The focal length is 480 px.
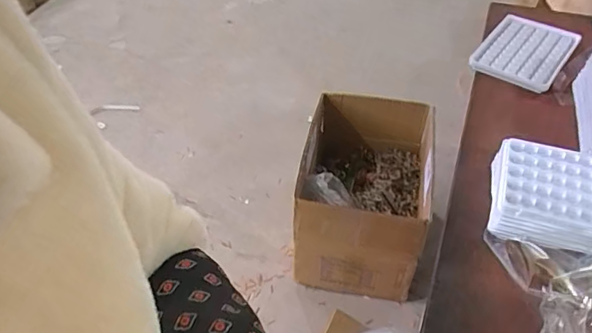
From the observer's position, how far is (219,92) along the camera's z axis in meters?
1.703

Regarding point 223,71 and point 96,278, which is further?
point 223,71

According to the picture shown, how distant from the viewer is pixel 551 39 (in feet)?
2.052

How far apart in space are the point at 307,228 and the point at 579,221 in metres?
0.671

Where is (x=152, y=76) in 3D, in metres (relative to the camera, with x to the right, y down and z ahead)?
(-0.539, -0.339, 1.815)

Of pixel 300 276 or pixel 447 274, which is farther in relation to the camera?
pixel 300 276

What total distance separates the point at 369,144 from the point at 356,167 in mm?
73

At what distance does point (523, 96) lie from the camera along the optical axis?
1.836 ft

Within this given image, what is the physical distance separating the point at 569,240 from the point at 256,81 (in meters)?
1.424

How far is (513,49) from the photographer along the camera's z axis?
618 mm

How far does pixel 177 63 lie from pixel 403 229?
1.249 meters

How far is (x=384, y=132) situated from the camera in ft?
4.320

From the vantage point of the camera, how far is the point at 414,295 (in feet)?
3.936

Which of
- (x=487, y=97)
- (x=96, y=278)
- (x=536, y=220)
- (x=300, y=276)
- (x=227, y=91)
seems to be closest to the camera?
(x=96, y=278)

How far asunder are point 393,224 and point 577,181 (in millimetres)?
547

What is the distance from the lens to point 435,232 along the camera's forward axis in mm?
1255

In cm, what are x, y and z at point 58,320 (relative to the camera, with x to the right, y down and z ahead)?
(-9.8, 6.4, 20.0)

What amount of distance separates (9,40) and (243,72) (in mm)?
1574

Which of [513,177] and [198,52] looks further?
[198,52]

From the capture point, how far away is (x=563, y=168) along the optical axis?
0.437 metres

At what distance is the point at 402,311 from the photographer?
1.147 m

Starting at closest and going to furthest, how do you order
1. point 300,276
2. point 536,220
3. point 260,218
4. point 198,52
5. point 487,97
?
point 536,220 < point 487,97 < point 300,276 < point 260,218 < point 198,52

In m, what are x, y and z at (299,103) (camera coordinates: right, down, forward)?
(0.014, -0.222, 1.691)
